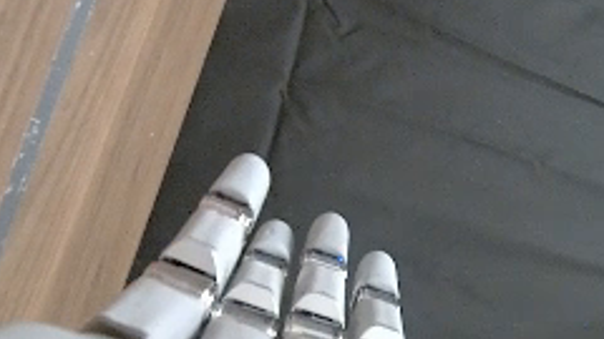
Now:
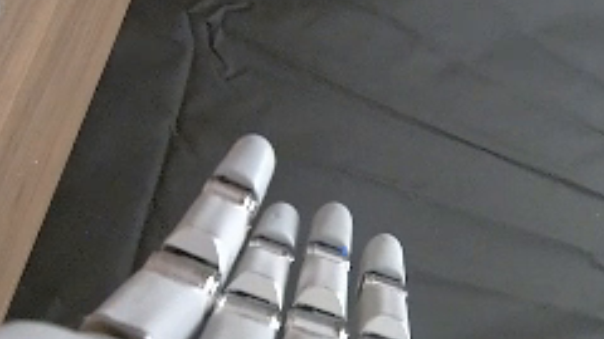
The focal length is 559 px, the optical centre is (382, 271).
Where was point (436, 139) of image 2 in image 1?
[568, 101]
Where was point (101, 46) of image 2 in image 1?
[214, 5]
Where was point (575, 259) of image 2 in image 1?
out of view
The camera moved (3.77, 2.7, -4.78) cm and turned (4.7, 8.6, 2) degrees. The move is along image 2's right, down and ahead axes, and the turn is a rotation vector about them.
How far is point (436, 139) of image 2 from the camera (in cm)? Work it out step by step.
In image 1: (568, 101)
Lens distortion: small, but non-square pixels can throw off triangulation
Depth: about 72.2 cm
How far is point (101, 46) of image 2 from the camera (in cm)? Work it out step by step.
In image 1: (214, 5)
Lens distortion: small, but non-square pixels can throw off triangulation
Depth: about 56.0 cm
